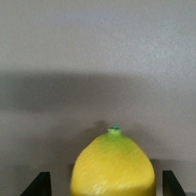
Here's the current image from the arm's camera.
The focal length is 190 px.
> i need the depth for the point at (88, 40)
The distance from the camera to the point at (88, 40) is 5.8 in.
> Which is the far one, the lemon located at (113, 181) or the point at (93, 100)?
Of the lemon located at (113, 181) and the point at (93, 100), the camera is farther from the point at (93, 100).
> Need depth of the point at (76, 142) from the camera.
The point at (76, 142) lies at roughly 6.3 in from the camera.
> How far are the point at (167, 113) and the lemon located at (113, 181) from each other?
Going straight from the point at (167, 113) to the lemon located at (113, 181) covers 2.9 in.
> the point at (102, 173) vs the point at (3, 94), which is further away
Seen from the camera, of the point at (102, 173) and the point at (3, 94) the further one is the point at (3, 94).
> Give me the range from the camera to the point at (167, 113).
The point at (167, 113) is at a depth of 5.9 in.
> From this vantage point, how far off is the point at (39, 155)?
The point at (39, 155) sits 6.4 in from the camera.
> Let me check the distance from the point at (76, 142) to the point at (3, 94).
As the crow flies, the point at (76, 142) to the point at (3, 94) is 2.7 in.
